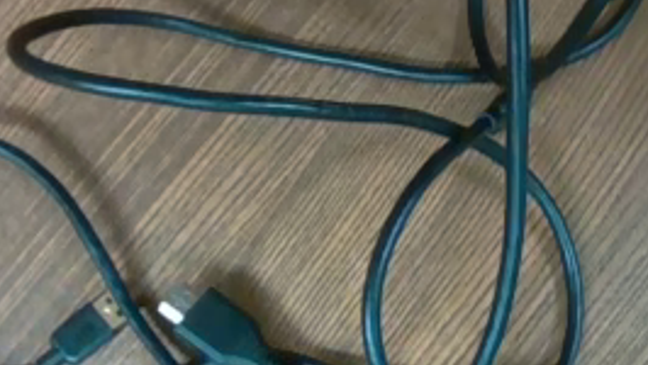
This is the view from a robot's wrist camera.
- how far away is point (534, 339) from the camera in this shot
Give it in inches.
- 10.8 inches.
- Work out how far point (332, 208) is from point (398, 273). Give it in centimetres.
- 3.5 centimetres.
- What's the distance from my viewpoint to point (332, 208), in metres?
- 0.298 metres.
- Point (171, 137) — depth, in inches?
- 12.4 inches.
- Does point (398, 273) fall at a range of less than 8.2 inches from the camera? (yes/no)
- No.
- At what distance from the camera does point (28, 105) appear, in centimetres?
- 32.7 centimetres.
